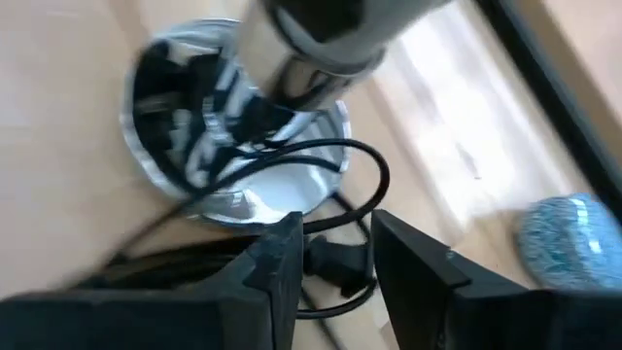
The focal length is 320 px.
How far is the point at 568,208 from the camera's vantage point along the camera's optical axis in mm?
188

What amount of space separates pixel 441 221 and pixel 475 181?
47 mm

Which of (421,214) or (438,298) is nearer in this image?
(438,298)

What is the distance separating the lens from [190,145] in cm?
12.8

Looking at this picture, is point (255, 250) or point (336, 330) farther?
point (336, 330)

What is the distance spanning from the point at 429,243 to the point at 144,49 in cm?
13.2

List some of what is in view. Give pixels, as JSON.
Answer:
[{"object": "silvery socket", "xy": [238, 126]}]

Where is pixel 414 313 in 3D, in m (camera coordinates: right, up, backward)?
(0.025, -0.033, -0.075)

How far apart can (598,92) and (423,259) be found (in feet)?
1.208

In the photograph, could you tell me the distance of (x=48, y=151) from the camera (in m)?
0.113

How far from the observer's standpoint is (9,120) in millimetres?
111

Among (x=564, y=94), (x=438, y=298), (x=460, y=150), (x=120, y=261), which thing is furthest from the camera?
(x=564, y=94)

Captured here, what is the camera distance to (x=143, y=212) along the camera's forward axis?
0.121 m

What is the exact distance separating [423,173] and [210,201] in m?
0.128

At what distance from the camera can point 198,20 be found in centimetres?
15.8

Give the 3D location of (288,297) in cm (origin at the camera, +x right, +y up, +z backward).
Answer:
(-0.5, -2.9, -7.5)

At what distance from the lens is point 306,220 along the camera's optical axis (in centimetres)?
15.1

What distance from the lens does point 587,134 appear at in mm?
285
